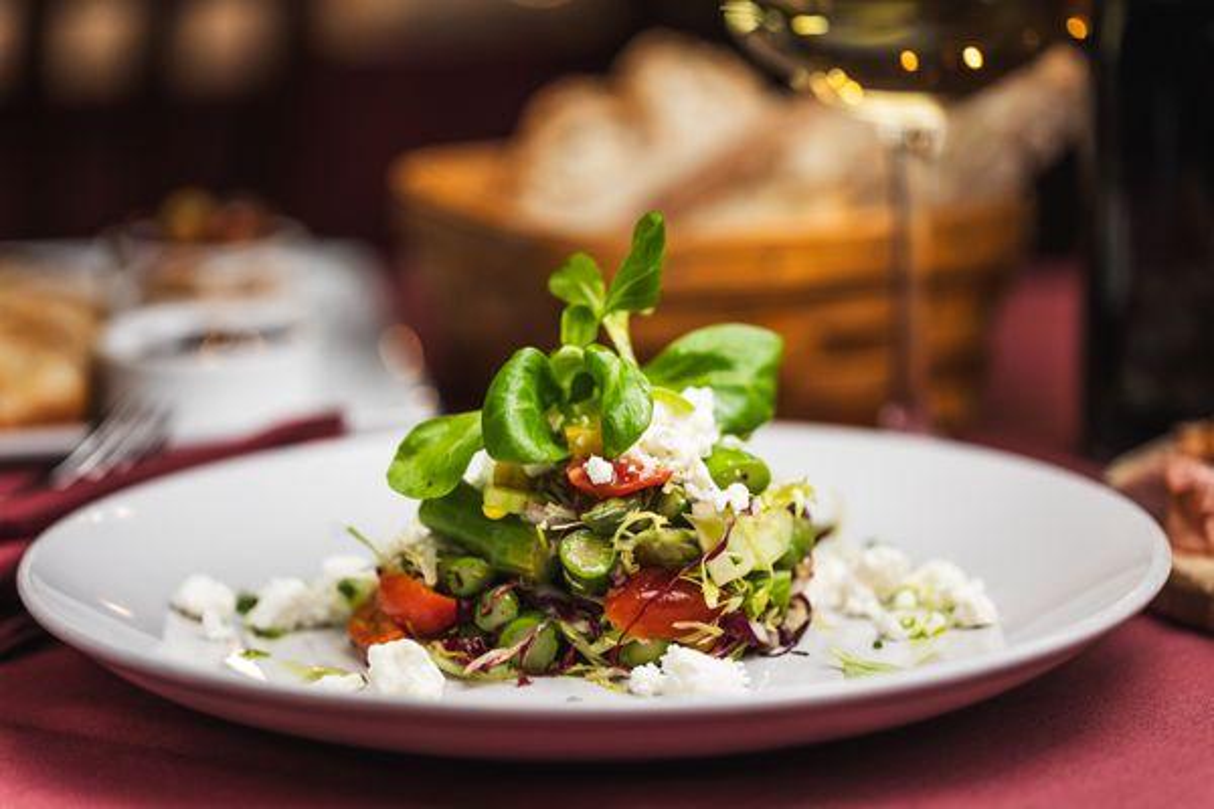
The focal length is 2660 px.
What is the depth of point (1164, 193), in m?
0.818
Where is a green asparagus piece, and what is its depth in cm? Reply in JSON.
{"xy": [488, 534], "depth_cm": 63.3}
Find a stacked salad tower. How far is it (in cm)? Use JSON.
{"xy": [599, 500], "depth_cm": 62.7}
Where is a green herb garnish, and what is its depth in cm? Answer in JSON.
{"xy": [595, 379], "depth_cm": 62.4}
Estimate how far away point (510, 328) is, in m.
0.930
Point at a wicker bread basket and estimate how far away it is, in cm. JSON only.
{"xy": [701, 284], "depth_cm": 88.3}
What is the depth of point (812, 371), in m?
0.907
